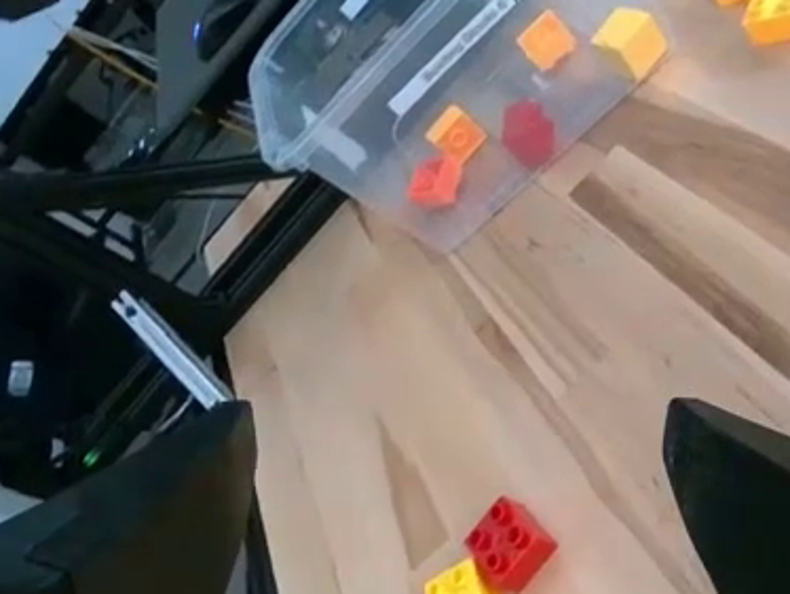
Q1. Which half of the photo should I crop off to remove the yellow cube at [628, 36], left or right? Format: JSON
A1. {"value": "right"}

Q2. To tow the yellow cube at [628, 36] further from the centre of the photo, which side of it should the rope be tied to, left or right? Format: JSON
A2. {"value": "right"}

